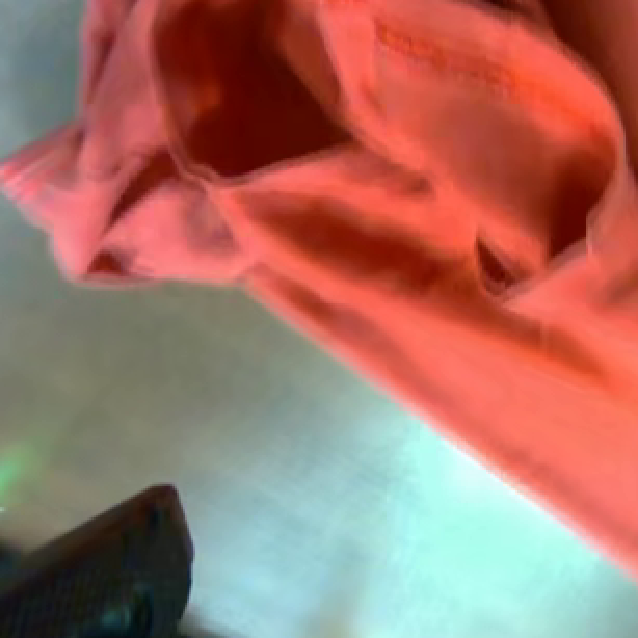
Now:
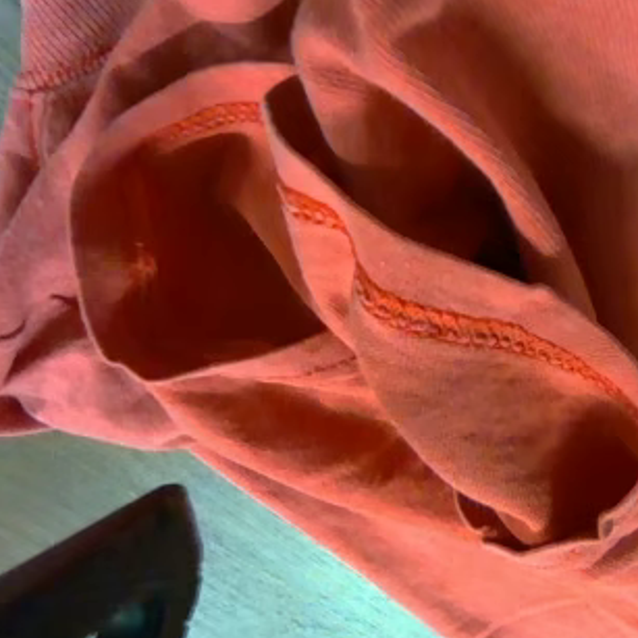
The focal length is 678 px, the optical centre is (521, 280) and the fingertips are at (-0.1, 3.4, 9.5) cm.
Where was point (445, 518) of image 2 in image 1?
[476, 322]
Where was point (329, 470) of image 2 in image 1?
[376, 278]
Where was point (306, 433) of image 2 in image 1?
[353, 246]
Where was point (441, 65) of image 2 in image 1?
out of view
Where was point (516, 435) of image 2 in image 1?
[513, 171]
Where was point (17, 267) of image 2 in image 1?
[110, 114]
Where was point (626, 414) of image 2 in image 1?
[597, 130]
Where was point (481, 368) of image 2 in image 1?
[478, 105]
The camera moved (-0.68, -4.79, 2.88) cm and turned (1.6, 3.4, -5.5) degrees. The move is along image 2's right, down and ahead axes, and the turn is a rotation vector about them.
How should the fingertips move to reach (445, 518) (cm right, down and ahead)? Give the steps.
Same point in image 1: (476, 322)
Lens distortion: small
With the camera's turn undone = (476, 322) rotated by (-1.6, -3.4, 5.5) degrees = (431, 335)
Shift in y = 335 - 518 = -183 px
Pixels from centre = 335 - 280 = 55 px
Depth = (focal length * move down - pixels from centre * move ahead) / shift = (678 * (-4.79) - 55 * 2.88) / (-183) = (-3247.62 - 158.4) / (-183) = -3406.02 / (-183) = 18.6 cm
Right of the camera = (x - centre x) * depth / focal length = (445 - 521) * 18.6 / 678 = -2.1 cm
Down from the camera = (y - centre y) * depth / focal length = (518 - 280) * 18.6 / 678 = 6.5 cm
Offset = (right, down, depth) - fingertips = (-2.1, 6.5, 18.6) - (-0.1, 3.4, 9.5) = (-2.0, 3.1, 9.1) cm
Between the fingers? no
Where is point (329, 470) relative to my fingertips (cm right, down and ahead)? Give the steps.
Same point in image 1: (376, 278)
Lens distortion: small
With the camera's turn undone = (376, 278) rotated by (-1.6, -3.4, 5.5) degrees = (333, 281)
Shift in y = 281 - 470 = -189 px
Pixels from centre = 281 - 280 = 1 px
Depth = (focal length * move down - pixels from centre * move ahead) / shift = (678 * (-4.79) - 1 * 2.88) / (-189) = (-3247.62 - 2.88) / (-189) = -3250.5 / (-189) = 17.2 cm
Right of the camera = (x - centre x) * depth / focal length = (329 - 521) * 17.2 / 678 = -4.9 cm
Down from the camera = (y - centre y) * depth / focal length = (470 - 280) * 17.2 / 678 = 4.8 cm
Offset = (right, down, depth) - fingertips = (-4.9, 4.8, 17.2) - (-0.1, 3.4, 9.5) = (-4.8, 1.4, 7.7) cm
Between the fingers? no
